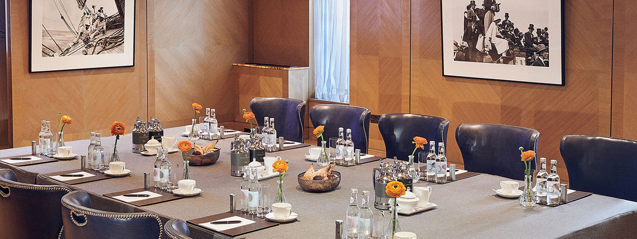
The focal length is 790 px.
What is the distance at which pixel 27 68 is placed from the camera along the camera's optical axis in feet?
26.4

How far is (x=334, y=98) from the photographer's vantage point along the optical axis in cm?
944

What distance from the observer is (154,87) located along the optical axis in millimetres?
9179

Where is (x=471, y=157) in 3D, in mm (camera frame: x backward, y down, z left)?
(-5170, 248, -992)

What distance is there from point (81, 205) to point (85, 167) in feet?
4.57

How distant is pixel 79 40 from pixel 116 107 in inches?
35.2

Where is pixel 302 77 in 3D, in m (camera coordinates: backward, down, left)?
(-9.51, -0.50, 0.20)

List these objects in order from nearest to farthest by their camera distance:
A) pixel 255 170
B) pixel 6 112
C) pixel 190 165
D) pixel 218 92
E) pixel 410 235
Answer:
1. pixel 410 235
2. pixel 255 170
3. pixel 190 165
4. pixel 6 112
5. pixel 218 92

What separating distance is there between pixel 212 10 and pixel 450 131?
11.4 feet

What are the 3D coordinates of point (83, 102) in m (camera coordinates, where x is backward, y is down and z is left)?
(-8.55, -0.18, 2.55)

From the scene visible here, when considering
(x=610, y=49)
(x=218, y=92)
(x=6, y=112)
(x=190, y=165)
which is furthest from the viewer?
(x=218, y=92)

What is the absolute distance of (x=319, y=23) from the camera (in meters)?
9.51

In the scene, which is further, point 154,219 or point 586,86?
point 586,86

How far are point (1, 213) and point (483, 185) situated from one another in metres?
2.46

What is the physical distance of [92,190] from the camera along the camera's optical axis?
4.13 metres

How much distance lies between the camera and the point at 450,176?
441 centimetres

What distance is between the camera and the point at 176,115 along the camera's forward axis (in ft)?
31.0

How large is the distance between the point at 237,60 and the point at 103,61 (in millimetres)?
1951

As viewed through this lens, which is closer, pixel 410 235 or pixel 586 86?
pixel 410 235

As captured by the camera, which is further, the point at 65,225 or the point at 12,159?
the point at 12,159

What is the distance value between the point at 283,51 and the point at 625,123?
4.50m

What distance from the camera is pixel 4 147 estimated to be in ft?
27.0

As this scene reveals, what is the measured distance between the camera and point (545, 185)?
385 cm
